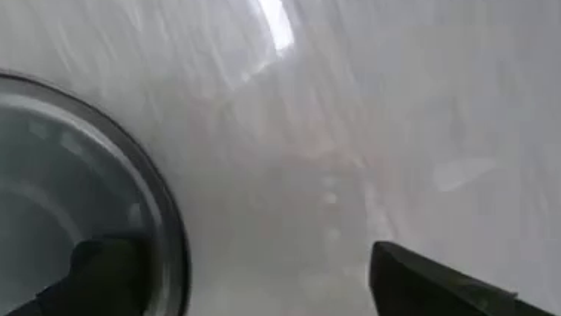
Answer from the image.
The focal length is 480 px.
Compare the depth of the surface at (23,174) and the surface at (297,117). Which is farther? surface at (297,117)
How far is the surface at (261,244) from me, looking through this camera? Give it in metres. 0.142
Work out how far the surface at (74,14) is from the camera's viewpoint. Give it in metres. 0.123
